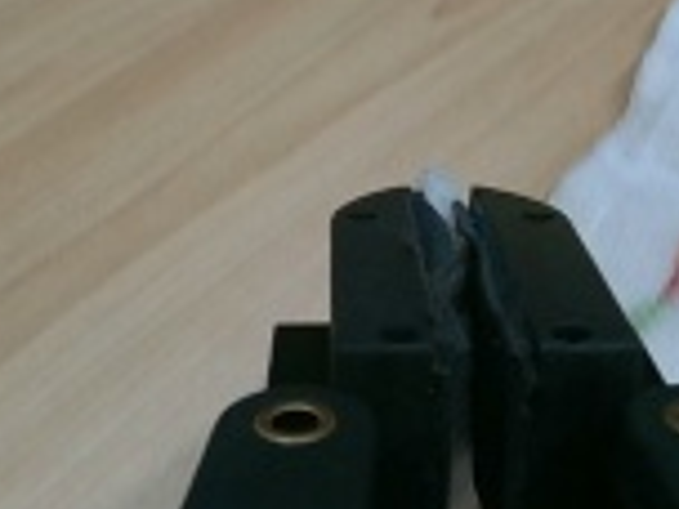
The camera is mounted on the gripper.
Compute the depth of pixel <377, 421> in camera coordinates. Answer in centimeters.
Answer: It's roughly 8.3 cm from the lens.
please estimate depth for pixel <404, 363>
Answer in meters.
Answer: Around 0.082 m.
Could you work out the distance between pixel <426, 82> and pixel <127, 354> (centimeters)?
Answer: I get 9.4 cm.
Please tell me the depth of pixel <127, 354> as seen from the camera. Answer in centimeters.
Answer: Somewhere near 18.3 cm.
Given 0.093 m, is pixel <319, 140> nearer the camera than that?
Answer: no
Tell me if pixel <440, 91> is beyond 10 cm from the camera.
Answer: yes
